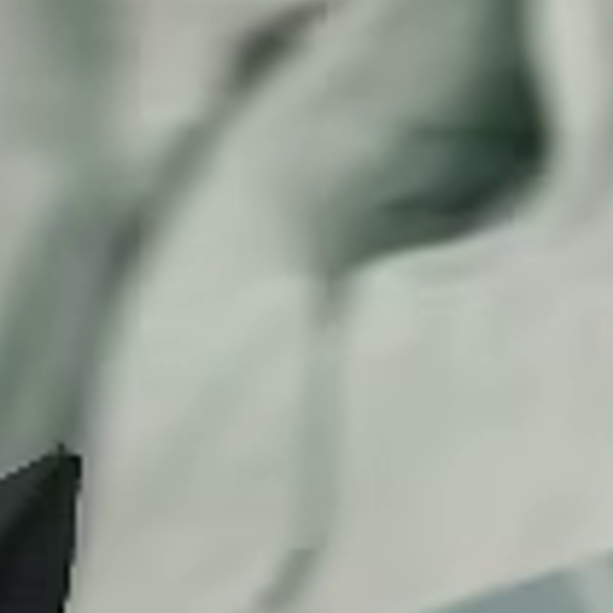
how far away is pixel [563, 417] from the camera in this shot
0.370 m
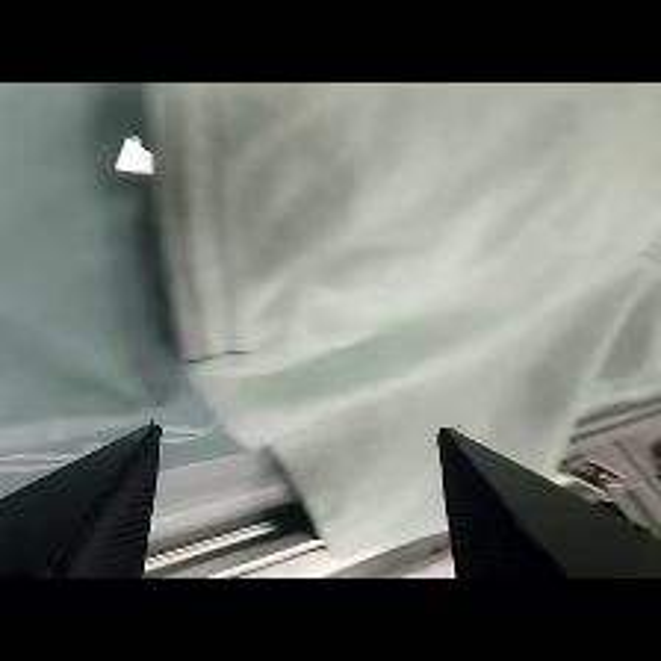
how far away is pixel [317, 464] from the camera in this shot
0.273 m
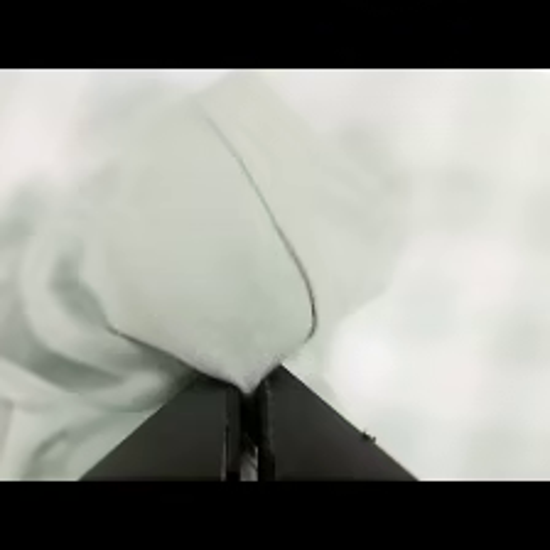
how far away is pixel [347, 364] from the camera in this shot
0.390 m
